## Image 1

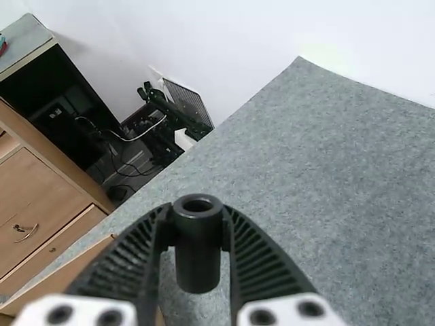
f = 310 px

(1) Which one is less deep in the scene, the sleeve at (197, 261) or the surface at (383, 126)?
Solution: sleeve at (197, 261)
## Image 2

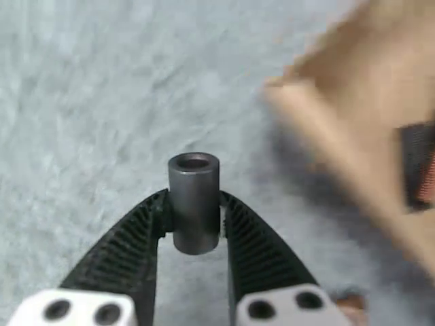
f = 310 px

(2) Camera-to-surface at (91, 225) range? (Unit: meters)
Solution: 0.168
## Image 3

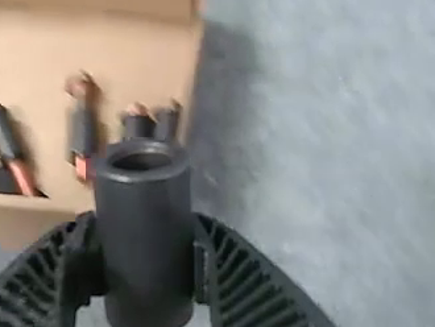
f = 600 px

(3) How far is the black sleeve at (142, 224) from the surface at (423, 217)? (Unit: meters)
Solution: 0.259
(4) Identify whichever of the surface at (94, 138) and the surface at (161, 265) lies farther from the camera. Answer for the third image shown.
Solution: surface at (94, 138)
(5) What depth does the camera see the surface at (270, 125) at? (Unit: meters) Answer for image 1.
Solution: 0.512
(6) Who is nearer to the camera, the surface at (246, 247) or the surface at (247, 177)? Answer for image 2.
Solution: surface at (246, 247)
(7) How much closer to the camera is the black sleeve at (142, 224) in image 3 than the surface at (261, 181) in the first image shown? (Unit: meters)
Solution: 0.340
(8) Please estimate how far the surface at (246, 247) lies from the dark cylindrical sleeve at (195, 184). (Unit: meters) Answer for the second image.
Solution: 0.031
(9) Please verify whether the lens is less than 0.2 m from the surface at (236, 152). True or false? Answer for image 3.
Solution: false
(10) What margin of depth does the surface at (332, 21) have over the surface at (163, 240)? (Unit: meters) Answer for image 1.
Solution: 0.335
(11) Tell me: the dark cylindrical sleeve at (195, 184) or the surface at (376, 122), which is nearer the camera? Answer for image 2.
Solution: dark cylindrical sleeve at (195, 184)
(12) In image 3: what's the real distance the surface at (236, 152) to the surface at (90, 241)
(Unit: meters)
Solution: 0.243
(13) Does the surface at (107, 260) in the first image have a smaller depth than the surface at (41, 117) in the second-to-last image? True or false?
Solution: true
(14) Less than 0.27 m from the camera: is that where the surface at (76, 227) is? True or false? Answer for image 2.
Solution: true
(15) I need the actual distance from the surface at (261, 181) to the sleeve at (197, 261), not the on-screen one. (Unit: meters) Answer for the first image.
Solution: 0.343
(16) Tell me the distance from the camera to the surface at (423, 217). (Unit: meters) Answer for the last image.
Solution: 0.343
